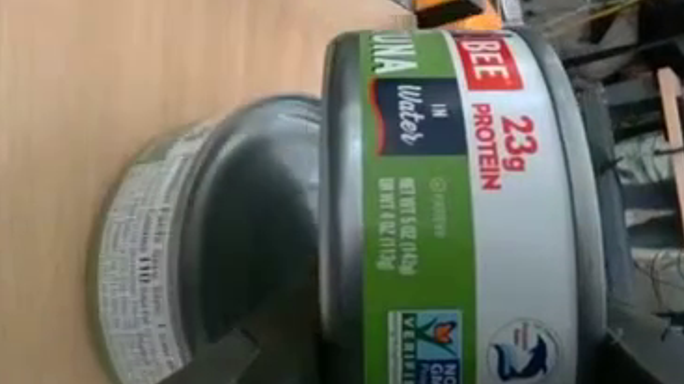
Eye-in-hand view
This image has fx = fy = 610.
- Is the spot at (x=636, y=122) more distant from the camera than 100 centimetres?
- yes
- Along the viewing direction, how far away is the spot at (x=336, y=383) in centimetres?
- Around 7.8 centimetres.
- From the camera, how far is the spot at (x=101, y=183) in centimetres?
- I'd say 14.0 centimetres.
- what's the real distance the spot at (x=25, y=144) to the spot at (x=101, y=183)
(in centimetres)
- Roughly 1.8 centimetres.
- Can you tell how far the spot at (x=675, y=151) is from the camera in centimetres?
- 220.8 centimetres, roughly.
